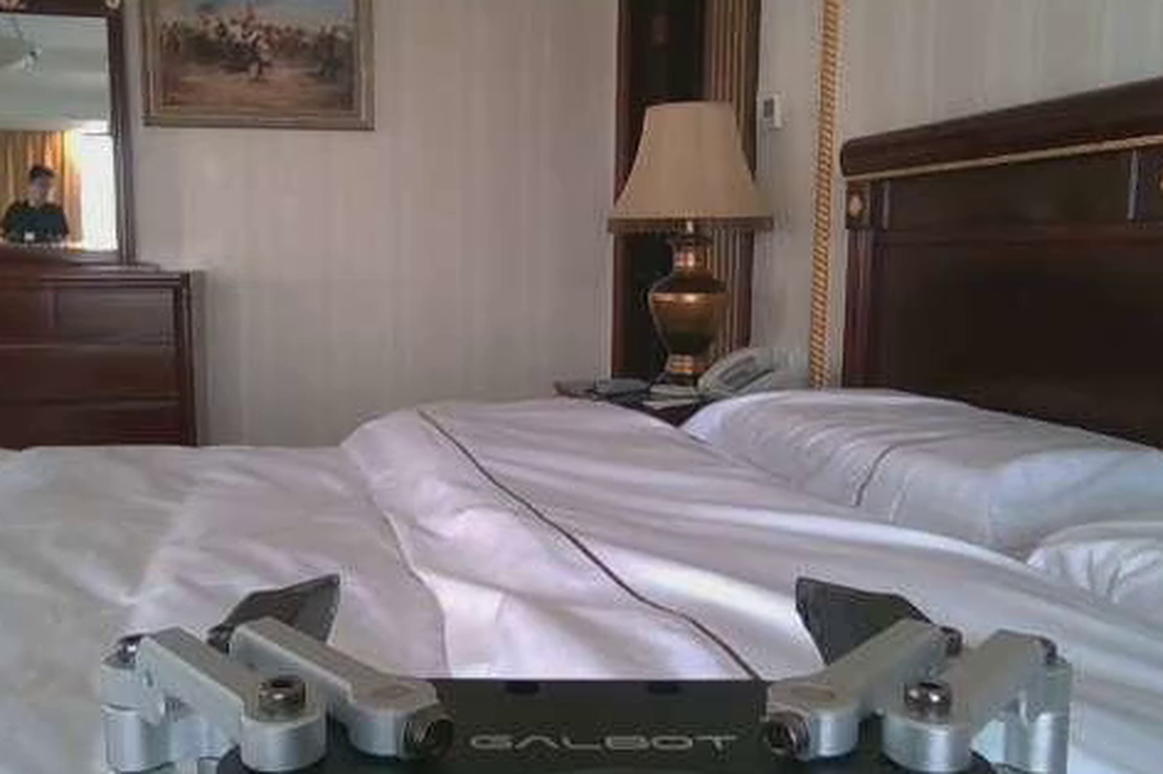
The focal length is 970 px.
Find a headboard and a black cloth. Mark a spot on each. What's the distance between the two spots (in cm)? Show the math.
Headboard: at (1095, 257), depth ≈ 146.5 cm
Black cloth: at (28, 225), depth ≈ 328.7 cm
Difference across the image ≈ 258.9 cm
Depth difference = 328.7 − 146.5 = 182.2 cm
Total distance = √(difference across the image² + depth difference²) = √(258.9² + 182.2²) = 316.6 cm
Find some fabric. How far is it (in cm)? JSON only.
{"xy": [996, 479], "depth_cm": 121.8}
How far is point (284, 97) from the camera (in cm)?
344.3
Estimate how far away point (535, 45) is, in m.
3.634
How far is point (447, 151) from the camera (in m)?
3.603
